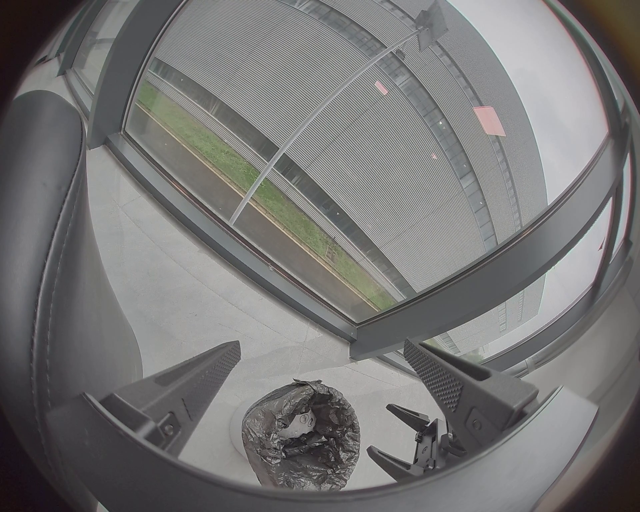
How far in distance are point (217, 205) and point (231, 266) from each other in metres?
0.218

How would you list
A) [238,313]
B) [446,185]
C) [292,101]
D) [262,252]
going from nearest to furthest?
[292,101], [446,185], [238,313], [262,252]

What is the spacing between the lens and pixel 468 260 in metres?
0.534

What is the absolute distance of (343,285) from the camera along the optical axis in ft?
2.221

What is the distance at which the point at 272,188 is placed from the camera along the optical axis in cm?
48.0

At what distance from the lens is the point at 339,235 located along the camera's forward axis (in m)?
0.549

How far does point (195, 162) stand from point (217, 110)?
185mm

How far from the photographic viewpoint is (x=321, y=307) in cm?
70.9

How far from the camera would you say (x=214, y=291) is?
0.474 meters

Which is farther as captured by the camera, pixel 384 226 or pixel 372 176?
pixel 384 226

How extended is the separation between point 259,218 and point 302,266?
0.763 ft

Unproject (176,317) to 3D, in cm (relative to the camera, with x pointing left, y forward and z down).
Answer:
(37.4, 35.4, 15.7)

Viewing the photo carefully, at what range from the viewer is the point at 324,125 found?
0.361m

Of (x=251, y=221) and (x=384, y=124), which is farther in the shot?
(x=251, y=221)

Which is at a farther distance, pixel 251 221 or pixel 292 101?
pixel 251 221

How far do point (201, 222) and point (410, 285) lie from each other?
2.641 feet

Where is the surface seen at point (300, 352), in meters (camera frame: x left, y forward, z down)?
(0.069, 0.574, 0.345)

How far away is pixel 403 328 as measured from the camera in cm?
62.5

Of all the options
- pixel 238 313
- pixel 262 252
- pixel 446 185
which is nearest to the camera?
pixel 446 185

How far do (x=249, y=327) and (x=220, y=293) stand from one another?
0.139 metres

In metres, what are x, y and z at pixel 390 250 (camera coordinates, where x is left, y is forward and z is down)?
(-0.238, 0.557, -0.021)

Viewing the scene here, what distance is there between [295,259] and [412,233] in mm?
412

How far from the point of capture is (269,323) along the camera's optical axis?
21.83 inches
